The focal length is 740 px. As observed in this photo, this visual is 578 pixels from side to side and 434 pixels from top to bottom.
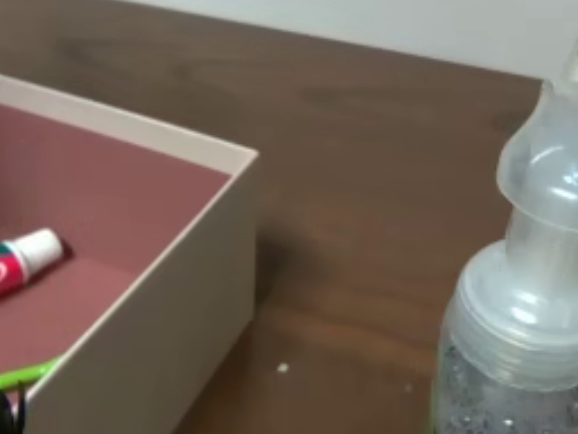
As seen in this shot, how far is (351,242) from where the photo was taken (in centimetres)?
40.1

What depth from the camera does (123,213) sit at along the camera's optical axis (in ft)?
1.17

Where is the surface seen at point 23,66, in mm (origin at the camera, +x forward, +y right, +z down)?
(542, -186, -108)

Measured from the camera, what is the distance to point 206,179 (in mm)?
324

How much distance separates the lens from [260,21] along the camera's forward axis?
622 millimetres

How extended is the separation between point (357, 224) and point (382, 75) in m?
0.20

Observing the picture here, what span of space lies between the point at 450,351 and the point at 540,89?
434 mm

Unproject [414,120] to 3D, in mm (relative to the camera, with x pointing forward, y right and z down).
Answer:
(511, 90, -68)

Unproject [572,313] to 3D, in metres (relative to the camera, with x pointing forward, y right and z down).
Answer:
(0.164, 0.066, 0.022)

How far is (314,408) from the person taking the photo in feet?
1.03

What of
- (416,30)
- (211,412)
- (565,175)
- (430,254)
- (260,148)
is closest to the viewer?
(565,175)

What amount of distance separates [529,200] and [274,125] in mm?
351

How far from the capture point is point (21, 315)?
34.5cm

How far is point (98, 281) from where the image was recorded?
1.196ft

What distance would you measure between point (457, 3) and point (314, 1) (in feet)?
0.38

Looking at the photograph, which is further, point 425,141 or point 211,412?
point 425,141

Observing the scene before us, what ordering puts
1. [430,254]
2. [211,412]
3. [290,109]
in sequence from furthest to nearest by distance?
[290,109] → [430,254] → [211,412]

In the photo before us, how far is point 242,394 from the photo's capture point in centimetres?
31.7

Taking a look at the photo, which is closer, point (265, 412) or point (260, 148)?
point (265, 412)

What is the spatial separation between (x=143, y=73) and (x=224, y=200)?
0.29 m

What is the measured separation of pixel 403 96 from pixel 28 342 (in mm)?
322

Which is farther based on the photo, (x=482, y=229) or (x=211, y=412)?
(x=482, y=229)

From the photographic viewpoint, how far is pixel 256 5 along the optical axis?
0.61 metres
